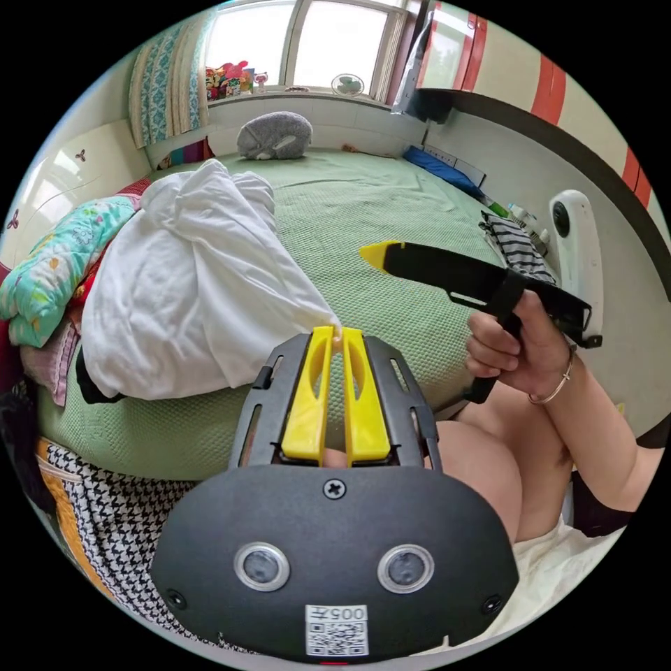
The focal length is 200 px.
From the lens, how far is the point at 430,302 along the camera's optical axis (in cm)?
37.9

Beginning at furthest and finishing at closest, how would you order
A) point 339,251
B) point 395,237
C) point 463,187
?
1. point 463,187
2. point 395,237
3. point 339,251

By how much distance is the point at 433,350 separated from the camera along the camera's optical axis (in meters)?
0.33

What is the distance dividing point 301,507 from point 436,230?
735 mm

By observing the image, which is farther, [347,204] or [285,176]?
[285,176]

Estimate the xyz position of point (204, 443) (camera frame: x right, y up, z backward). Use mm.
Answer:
(-200, -153, -226)

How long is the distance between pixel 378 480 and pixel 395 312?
33.2 cm

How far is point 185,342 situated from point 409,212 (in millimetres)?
758

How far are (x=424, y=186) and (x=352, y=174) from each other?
427mm

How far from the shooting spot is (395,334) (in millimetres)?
333

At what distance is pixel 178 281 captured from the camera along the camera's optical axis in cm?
19.7

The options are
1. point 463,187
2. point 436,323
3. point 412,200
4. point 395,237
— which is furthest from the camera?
point 463,187

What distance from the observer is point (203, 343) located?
20.9 cm

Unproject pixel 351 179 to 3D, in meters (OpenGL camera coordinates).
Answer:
(0.058, 0.740, -0.726)

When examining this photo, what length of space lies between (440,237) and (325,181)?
0.53m

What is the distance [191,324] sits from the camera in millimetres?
201

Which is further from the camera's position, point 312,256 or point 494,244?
point 494,244

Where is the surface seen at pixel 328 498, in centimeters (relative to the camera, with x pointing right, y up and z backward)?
(-0.3, -4.5, -4.5)

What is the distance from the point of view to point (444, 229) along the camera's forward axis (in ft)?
1.83

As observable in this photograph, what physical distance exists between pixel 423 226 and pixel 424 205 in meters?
0.23

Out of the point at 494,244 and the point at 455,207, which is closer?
the point at 494,244

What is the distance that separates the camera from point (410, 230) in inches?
20.39

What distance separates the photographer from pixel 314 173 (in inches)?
29.52
